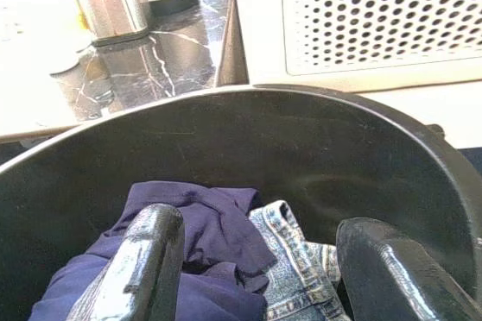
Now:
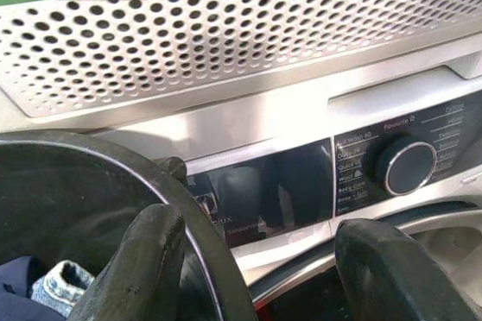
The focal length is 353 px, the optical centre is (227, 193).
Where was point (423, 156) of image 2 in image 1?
out of view
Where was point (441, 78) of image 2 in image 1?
out of view
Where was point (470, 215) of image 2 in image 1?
out of view
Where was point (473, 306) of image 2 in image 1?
on the gripper
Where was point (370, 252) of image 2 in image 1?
on the gripper
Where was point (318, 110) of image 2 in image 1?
out of view
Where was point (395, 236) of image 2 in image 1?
on the gripper
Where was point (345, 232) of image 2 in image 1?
on the gripper
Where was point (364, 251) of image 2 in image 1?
on the gripper
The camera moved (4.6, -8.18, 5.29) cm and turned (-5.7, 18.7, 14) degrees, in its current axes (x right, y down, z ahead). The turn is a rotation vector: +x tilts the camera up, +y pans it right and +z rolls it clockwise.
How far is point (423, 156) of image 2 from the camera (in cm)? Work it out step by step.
Match in image 1: out of view, so can't triangulate
Estimated depth ≈ 29.1 cm
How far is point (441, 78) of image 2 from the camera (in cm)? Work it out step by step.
Match in image 1: out of view, so can't triangulate
Estimated depth ≈ 26.5 cm
